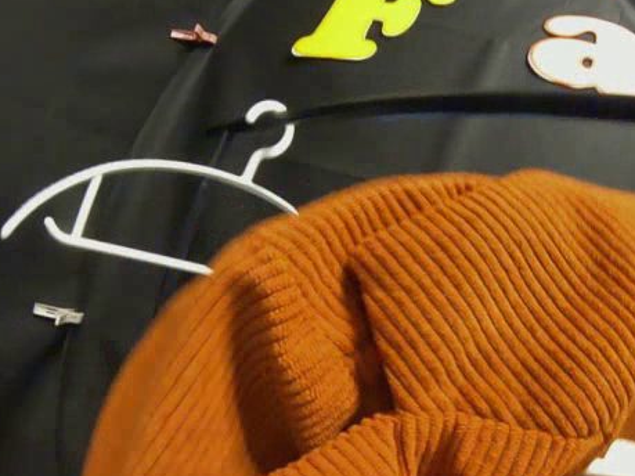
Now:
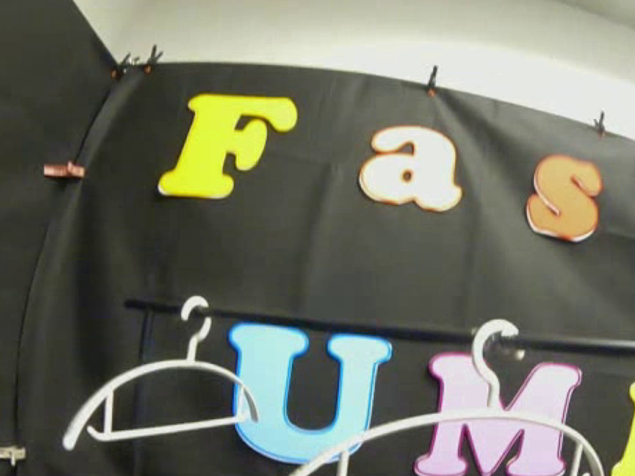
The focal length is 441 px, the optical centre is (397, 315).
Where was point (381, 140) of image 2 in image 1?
[556, 24]
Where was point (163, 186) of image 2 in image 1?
[298, 48]
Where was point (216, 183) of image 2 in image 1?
[357, 46]
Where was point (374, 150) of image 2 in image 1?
[547, 32]
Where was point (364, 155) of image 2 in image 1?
[535, 35]
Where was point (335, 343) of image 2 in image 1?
hidden
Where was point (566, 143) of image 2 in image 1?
out of view
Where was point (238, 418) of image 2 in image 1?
hidden
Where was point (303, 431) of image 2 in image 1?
hidden
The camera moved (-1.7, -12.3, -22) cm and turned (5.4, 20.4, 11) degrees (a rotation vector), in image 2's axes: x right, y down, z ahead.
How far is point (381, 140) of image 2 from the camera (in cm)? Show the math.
Same point in image 1: (556, 24)
Lens distortion: too large to triangulate
Depth by eye ≈ 93.0 cm
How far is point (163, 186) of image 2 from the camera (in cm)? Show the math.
Same point in image 1: (298, 48)
Lens distortion: too large to triangulate
Depth by eye ≈ 84.3 cm
